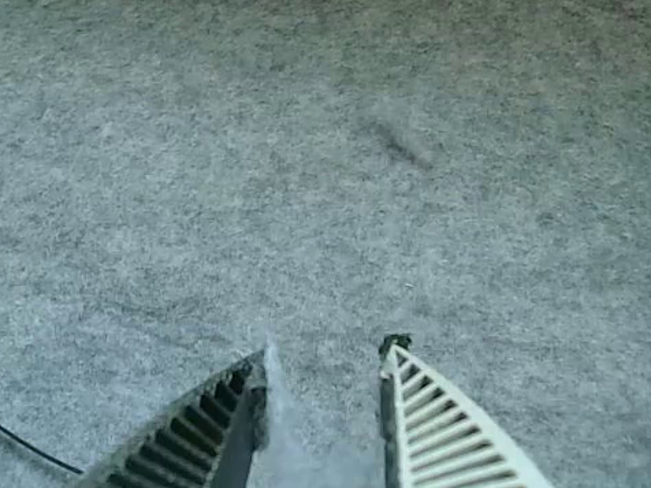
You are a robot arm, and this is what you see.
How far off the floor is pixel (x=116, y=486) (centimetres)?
10.3
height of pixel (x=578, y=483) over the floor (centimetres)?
0.0
